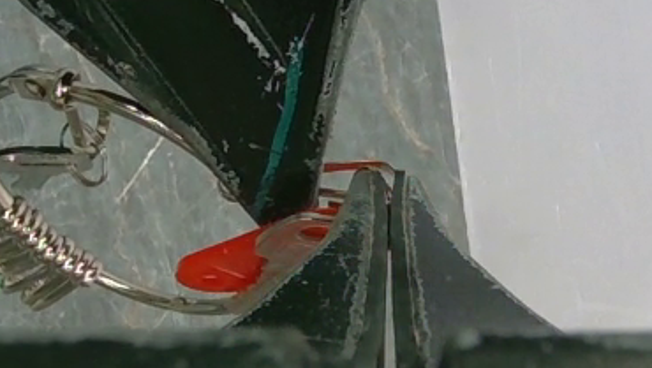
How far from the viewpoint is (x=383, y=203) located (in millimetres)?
128

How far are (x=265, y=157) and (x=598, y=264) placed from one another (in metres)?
0.633

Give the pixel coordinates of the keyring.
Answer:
[36, 252]

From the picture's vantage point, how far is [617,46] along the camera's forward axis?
0.703 meters

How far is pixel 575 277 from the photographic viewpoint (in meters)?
0.730

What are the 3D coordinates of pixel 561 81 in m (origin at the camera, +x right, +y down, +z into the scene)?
(0.238, -0.103, 0.741)

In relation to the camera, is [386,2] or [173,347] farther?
[386,2]

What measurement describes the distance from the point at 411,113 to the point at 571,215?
187 millimetres

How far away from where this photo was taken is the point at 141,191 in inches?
20.12

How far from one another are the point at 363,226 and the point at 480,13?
2.402 ft

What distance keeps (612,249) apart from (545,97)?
16.4 centimetres

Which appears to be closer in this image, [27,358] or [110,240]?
[27,358]

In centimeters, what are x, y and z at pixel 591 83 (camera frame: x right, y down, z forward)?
(26.2, -9.8, 72.1)

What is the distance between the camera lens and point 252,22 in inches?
5.19

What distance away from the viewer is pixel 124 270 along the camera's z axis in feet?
1.619

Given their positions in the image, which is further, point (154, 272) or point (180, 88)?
point (154, 272)

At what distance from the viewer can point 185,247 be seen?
53.0 centimetres

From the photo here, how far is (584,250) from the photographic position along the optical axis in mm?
725
